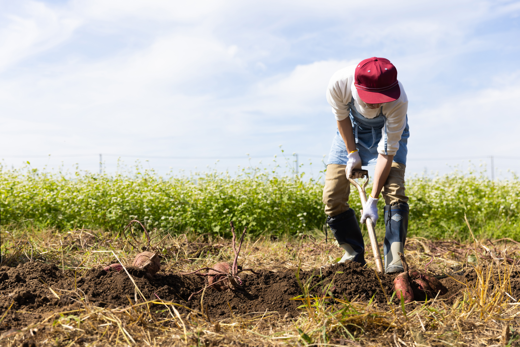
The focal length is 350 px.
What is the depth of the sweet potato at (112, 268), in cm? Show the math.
Edge pixels: (104, 267), (123, 268)
Real size ≈ 11.7 cm
Apparent size = √((123 − 104)² + (268 − 267)²) = 19 px
Distance from the camera = focal length × real size ÷ apparent size = 350 × 11.7 ÷ 19 = 215.5 cm
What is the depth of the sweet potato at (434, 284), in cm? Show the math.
Edge pixels: (421, 274), (443, 294)
Real size ≈ 18.7 cm
Apparent size = √((443 − 421)² + (294 − 274)²) = 30 px
Distance from the camera = focal length × real size ÷ apparent size = 350 × 18.7 ÷ 30 = 218.2 cm
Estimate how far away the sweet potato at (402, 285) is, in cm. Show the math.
Edge pixels: (399, 273), (409, 302)
Real size ≈ 18.0 cm
Apparent size = √((409 − 399)² + (302 − 273)²) = 31 px
Distance from the camera = focal length × real size ÷ apparent size = 350 × 18.0 ÷ 31 = 203.2 cm
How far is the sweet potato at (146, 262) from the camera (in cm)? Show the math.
Edge pixels: (135, 256), (159, 269)
Real size ≈ 17.7 cm
Apparent size = √((159 − 135)² + (269 − 256)²) = 27 px
Distance from the camera = focal length × real size ÷ apparent size = 350 × 17.7 ÷ 27 = 229.4 cm
